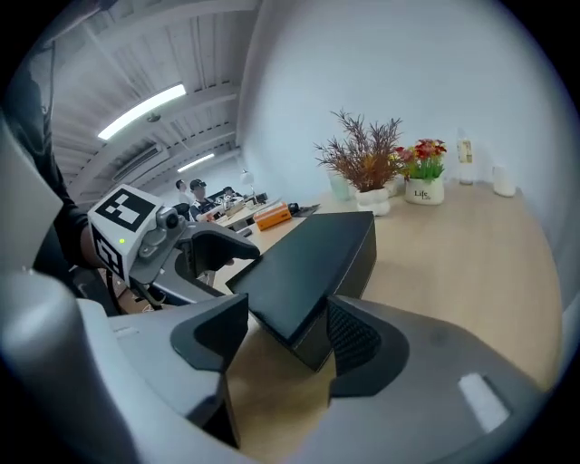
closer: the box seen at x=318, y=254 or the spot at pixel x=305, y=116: the box seen at x=318, y=254
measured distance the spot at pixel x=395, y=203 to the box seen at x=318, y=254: 0.44 meters
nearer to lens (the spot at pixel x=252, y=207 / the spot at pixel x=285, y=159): the spot at pixel x=252, y=207
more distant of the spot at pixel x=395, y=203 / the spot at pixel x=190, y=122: the spot at pixel x=190, y=122
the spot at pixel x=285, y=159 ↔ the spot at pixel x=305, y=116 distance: 0.79 meters
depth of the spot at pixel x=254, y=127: 2.17 meters
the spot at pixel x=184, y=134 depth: 2.69 meters
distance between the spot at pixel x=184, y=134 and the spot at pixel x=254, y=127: 2.34 meters
